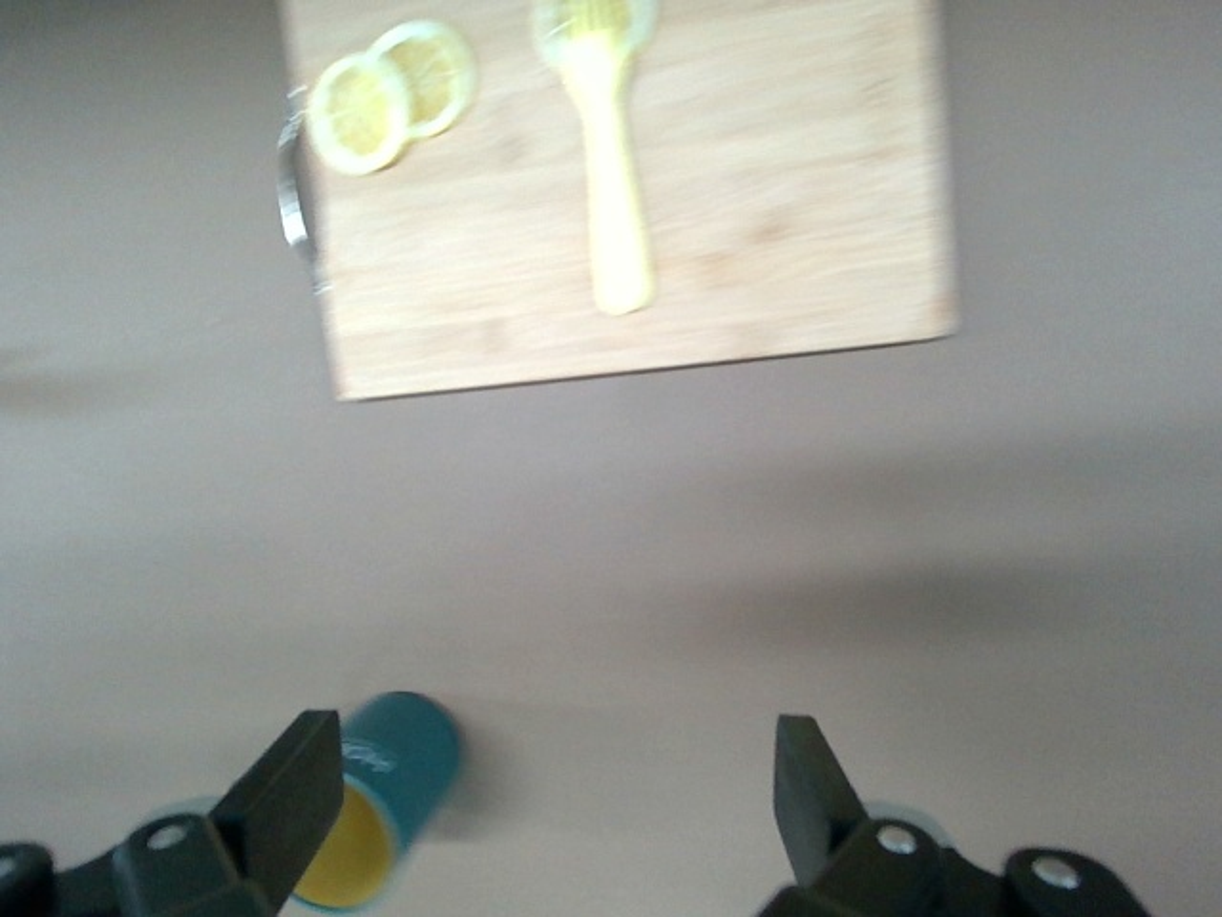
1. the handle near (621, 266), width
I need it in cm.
2.5
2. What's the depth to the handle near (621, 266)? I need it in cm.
38.3
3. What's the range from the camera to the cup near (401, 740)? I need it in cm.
41.7
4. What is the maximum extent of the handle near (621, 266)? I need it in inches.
4.3
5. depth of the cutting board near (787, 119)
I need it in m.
0.365
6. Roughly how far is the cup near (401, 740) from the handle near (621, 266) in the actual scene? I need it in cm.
28.9
